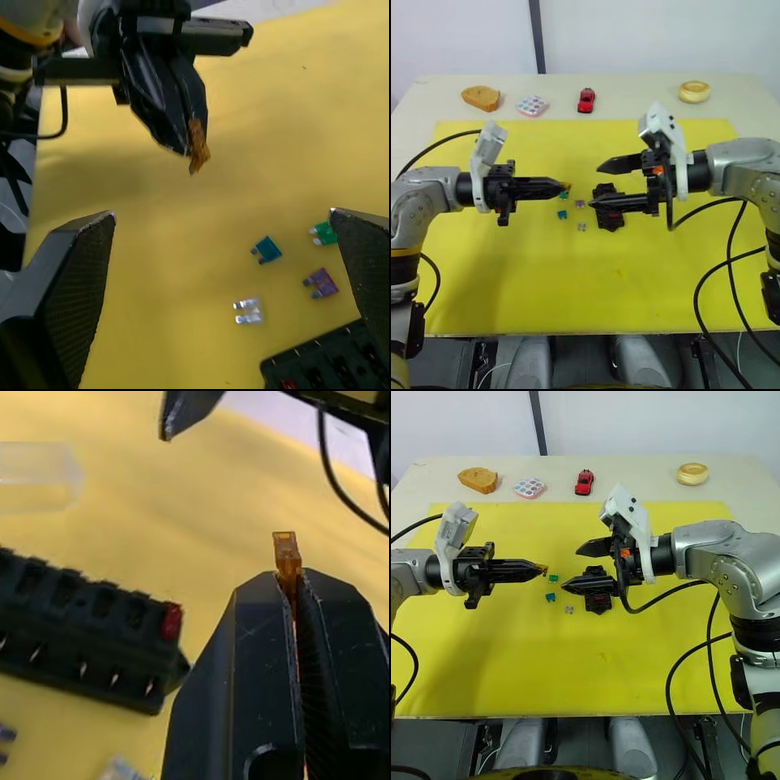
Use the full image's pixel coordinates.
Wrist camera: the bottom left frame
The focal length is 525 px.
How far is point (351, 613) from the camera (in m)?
0.075
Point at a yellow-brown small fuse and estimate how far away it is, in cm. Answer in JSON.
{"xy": [284, 553], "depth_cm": 9.9}
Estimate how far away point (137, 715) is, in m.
0.223
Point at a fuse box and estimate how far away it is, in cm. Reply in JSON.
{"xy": [63, 628], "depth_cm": 20.7}
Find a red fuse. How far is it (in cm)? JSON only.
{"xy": [170, 620], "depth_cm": 22.5}
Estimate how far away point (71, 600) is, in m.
0.220
